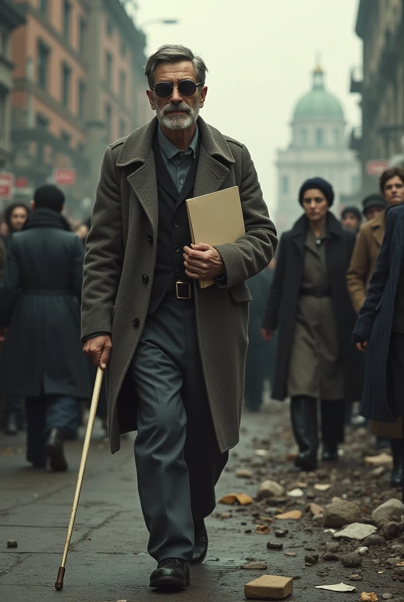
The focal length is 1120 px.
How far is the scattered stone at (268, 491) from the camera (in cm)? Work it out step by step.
Edge pixels: (257, 491), (284, 491)
Actual size ≈ 17.2 cm
Apparent size = 284 - 257 = 27 px
Distance = focal length × actual size / apparent size = 1120 × 17.2 / 27 = 713.5 cm
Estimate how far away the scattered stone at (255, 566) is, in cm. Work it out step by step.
Edge pixels: (240, 565), (267, 566)
Actual size ≈ 11.4 cm
Apparent size = √((267 - 240)² + (566 - 565)²) = 27 px
Distance = focal length × actual size / apparent size = 1120 × 11.4 / 27 = 472.9 cm
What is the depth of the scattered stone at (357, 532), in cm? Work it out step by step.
Edge pixels: (333, 535), (376, 527)
Actual size ≈ 21.9 cm
Apparent size = √((376 - 333)² + (535 - 527)²) = 44 px
Distance = focal length × actual size / apparent size = 1120 × 21.9 / 44 = 557.5 cm
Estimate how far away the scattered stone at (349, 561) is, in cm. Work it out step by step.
Edge pixels: (340, 560), (362, 560)
Actual size ≈ 9.5 cm
Apparent size = 362 - 340 = 22 px
Distance = focal length × actual size / apparent size = 1120 × 9.5 / 22 = 483.6 cm
